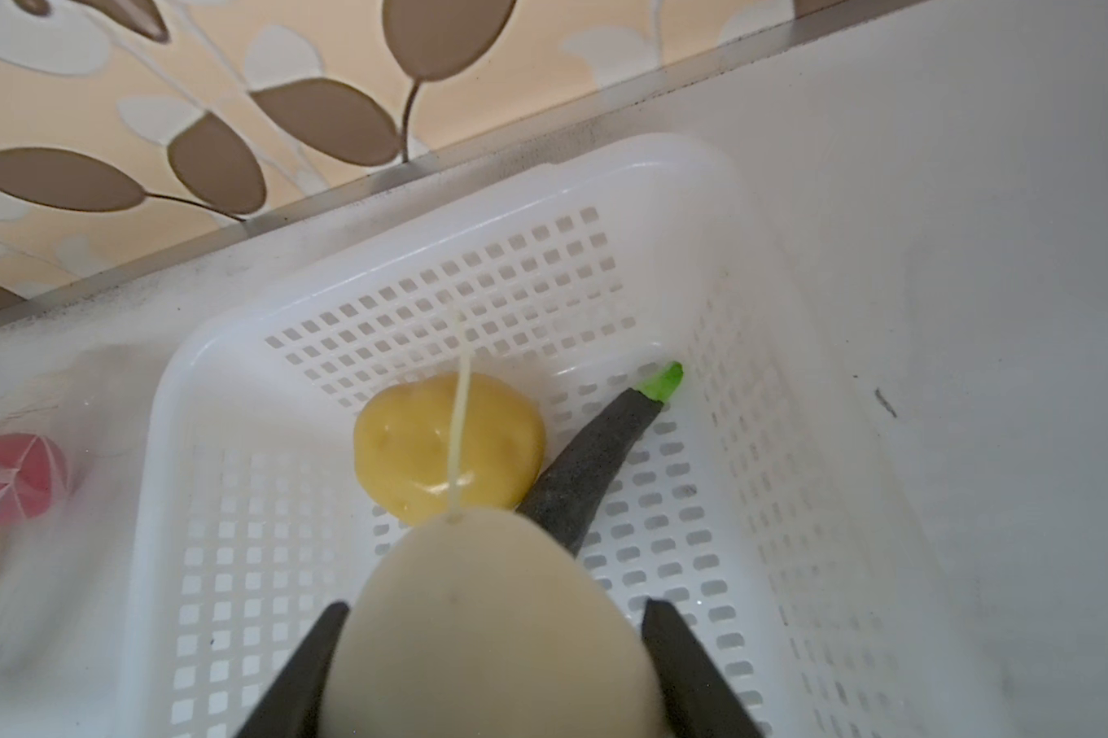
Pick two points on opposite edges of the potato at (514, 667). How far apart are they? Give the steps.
Actual size ≈ 4.5 cm
Edge pixels: (330, 667), (652, 667)
Apparent size = 652 - 330 = 322 px
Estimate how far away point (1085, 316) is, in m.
0.222
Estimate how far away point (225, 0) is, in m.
0.309
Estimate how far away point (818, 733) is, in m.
0.198
